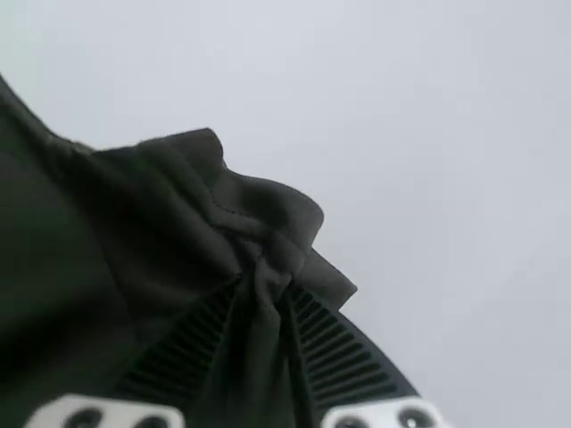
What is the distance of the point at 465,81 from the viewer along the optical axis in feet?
0.755

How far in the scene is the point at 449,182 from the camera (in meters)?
0.226

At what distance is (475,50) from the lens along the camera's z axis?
0.232 metres

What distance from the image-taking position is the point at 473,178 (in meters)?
0.227

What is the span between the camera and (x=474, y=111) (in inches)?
9.06

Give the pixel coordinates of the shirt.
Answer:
(133, 232)
